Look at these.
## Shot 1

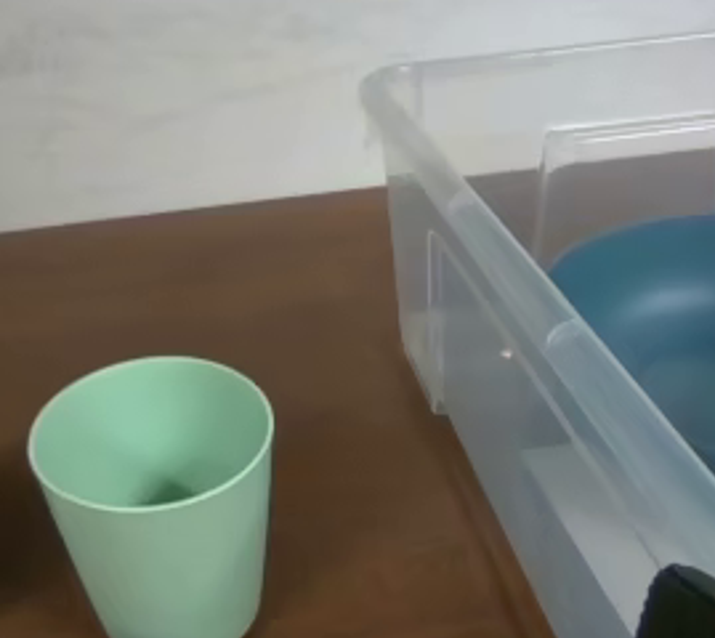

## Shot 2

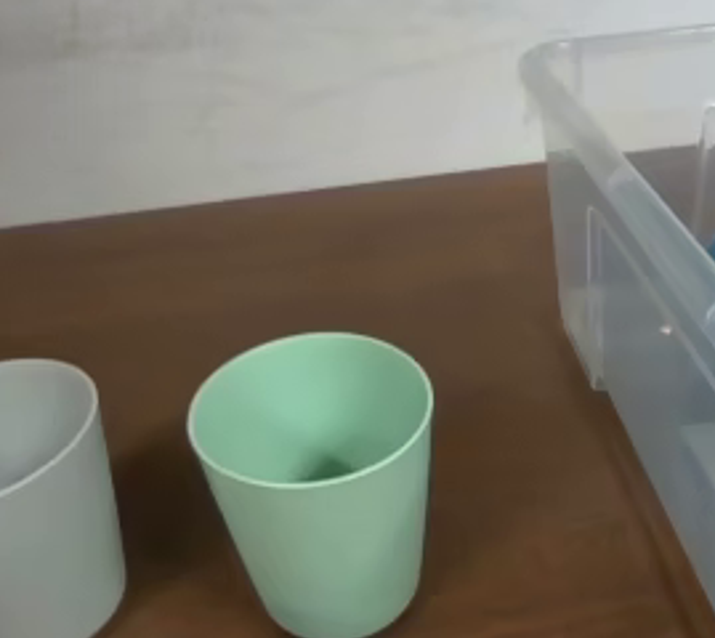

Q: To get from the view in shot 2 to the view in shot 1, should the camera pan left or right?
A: right
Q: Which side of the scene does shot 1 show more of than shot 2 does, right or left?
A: right
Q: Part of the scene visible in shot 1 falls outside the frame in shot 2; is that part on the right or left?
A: right
